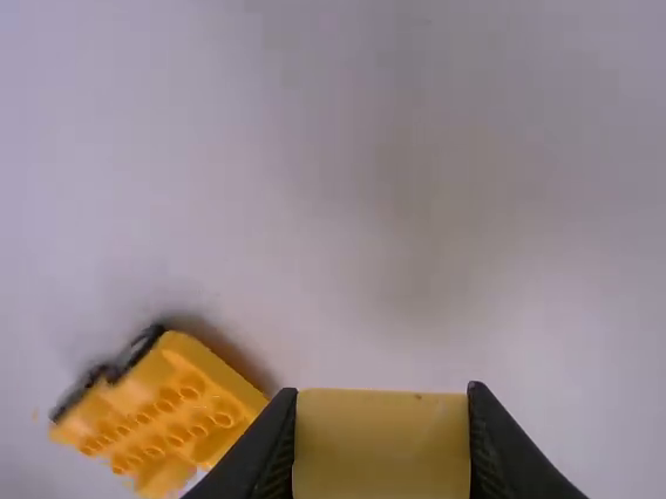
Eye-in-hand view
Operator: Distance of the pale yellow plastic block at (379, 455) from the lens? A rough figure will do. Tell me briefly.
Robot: The pale yellow plastic block at (379, 455) sits 0.08 metres from the camera.
